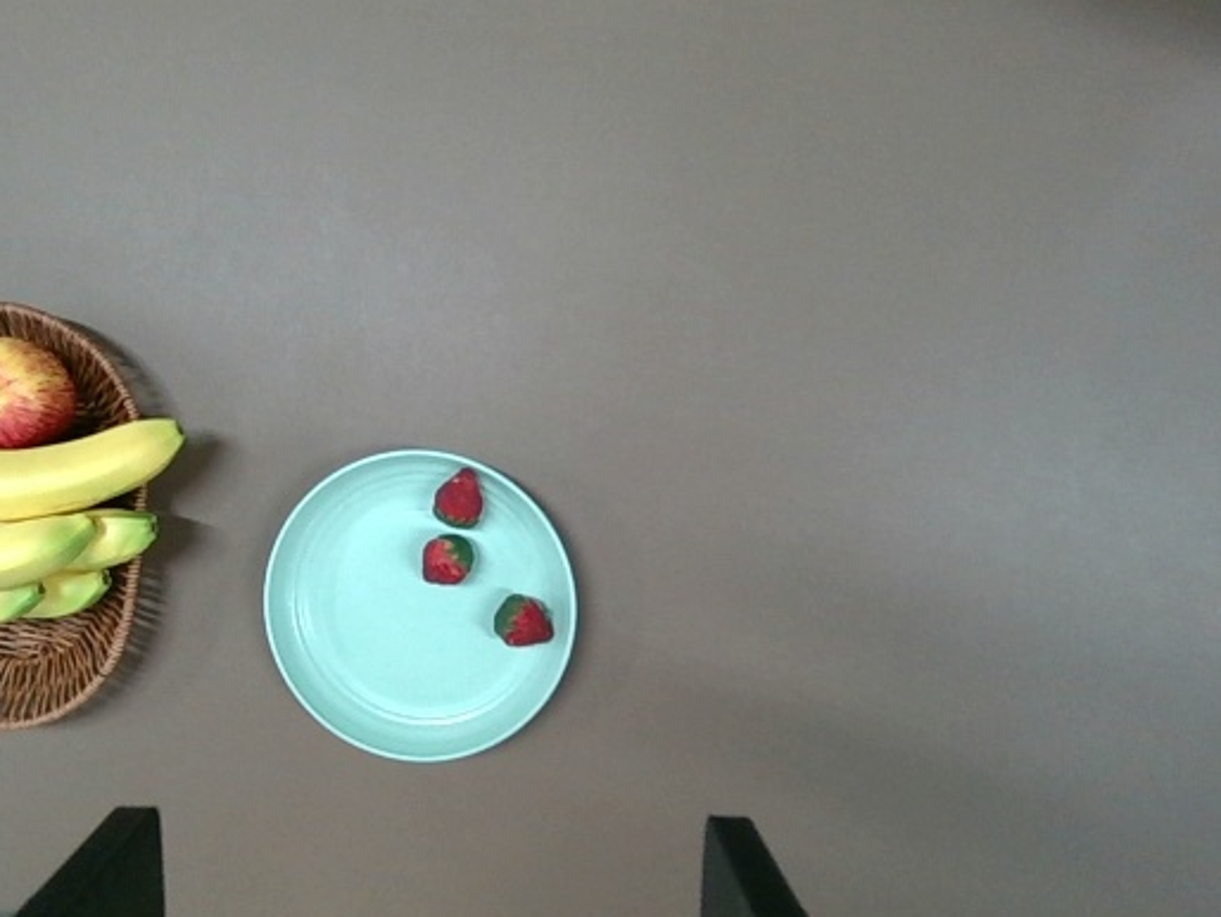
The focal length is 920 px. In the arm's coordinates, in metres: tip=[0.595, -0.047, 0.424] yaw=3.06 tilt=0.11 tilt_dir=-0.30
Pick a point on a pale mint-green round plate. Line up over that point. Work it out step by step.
Pale mint-green round plate: pixel (369, 654)
Going straight down, the gripper lands at: (546, 574)
Error right in the image ≈ -0.118 m
Error up in the image ≈ -0.053 m
Image right, in the arm's axes = (cos(yaw), sin(yaw)) = (cos(3.06), sin(3.06)) = (-0.997, 0.082)
Image up, in the arm's axes = (-sin(yaw), cos(yaw)) = (-0.082, -0.997)
Move = error right * image right + error up * image up = -0.118 * (-0.997, 0.082) + (-0.053) * (-0.082, -0.997) = (0.122, 0.043) m
Goal = tip + move = (0.595, -0.047) + (0.122, 0.043) = (0.717, -0.004) m
Distance to move = sqrt(0.122^2 + 0.043^2) = 0.129 m
Lined up before moving (within 0.02 m)? 0.129 >= 0.02, so no
